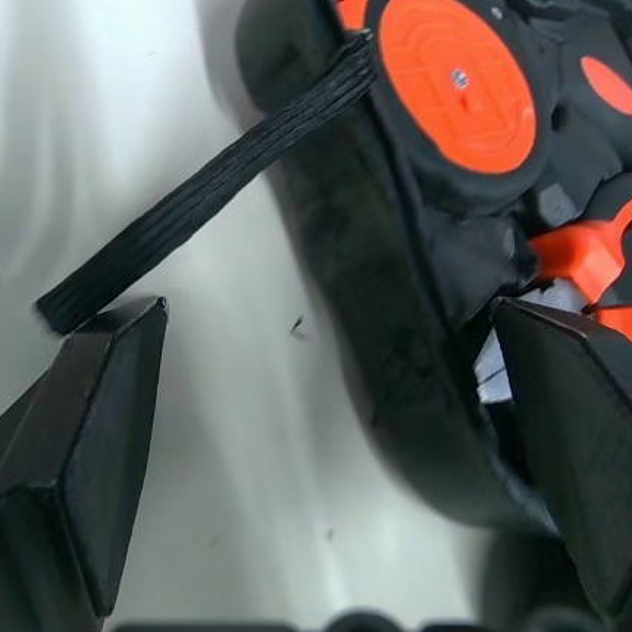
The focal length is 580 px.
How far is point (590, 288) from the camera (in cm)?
12.5
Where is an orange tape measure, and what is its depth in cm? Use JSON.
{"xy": [462, 66], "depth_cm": 12.7}
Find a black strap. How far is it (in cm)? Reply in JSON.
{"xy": [212, 190], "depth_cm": 9.1}
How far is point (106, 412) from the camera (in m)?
0.071
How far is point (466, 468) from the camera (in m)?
0.104
